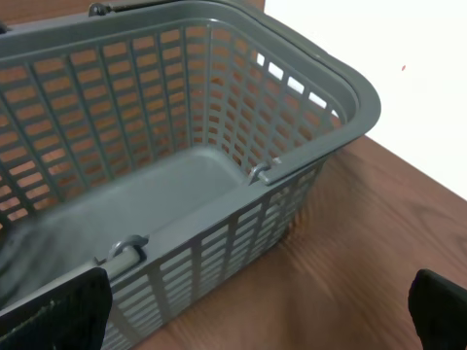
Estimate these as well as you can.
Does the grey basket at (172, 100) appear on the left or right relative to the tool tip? left
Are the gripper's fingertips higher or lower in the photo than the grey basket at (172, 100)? lower
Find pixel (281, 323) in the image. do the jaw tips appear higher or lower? higher
